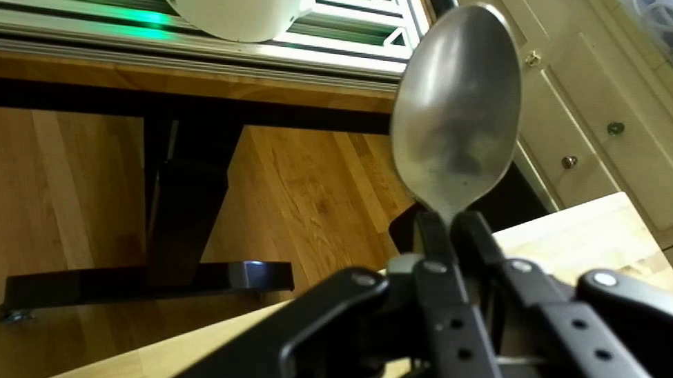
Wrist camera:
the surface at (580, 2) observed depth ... 1.070 metres
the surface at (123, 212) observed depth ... 1.373 metres
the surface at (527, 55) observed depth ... 1.218 metres
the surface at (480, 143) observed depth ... 0.166 metres
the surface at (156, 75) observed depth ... 0.516 metres
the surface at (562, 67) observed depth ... 1.140 metres
